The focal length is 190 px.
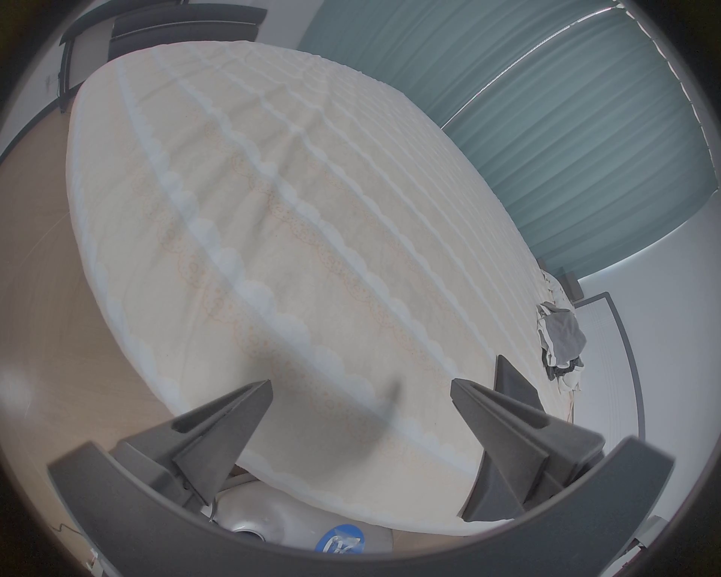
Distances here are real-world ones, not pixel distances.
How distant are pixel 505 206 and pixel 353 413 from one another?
69.18 inches

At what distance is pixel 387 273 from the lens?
17.4 cm

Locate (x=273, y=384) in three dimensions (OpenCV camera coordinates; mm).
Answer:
(-47, 52, 94)

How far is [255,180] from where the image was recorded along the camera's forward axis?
0.438 feet

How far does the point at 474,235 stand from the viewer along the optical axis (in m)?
0.356

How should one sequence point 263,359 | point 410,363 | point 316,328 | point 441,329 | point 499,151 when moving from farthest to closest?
1. point 499,151
2. point 441,329
3. point 410,363
4. point 316,328
5. point 263,359

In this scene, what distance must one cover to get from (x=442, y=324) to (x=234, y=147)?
26.4cm

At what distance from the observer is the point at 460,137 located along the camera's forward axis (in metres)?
1.106

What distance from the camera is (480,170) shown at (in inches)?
46.46

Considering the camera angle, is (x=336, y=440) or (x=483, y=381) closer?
(x=336, y=440)

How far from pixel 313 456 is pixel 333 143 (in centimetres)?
30.4

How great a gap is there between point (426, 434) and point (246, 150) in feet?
0.948

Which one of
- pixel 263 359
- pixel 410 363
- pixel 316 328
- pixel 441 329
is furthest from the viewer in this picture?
pixel 441 329

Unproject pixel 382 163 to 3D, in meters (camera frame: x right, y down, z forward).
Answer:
(0.032, -0.183, 0.254)

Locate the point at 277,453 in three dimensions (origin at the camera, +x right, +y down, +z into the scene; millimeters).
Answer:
(-45, 90, 81)

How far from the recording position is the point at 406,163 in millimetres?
306

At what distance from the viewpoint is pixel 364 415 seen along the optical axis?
0.113 m

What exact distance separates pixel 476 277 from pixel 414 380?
0.221 meters

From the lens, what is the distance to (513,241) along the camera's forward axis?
691mm

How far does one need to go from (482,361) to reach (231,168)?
13.28 inches

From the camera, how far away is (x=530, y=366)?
1.082 ft

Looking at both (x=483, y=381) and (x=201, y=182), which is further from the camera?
(x=483, y=381)

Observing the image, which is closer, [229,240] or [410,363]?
[229,240]
